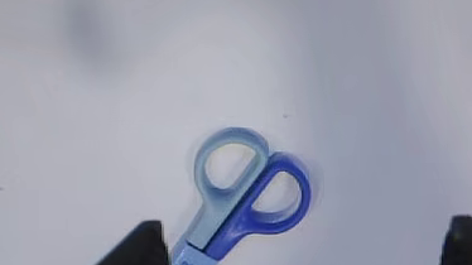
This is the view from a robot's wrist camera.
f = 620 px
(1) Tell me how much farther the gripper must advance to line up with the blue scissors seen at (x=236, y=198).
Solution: 12.8 cm or so.
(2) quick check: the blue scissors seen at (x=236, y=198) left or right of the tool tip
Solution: Left, I think.
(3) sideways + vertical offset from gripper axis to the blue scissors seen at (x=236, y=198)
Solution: Go 2.6 cm left and 7.4 cm down.
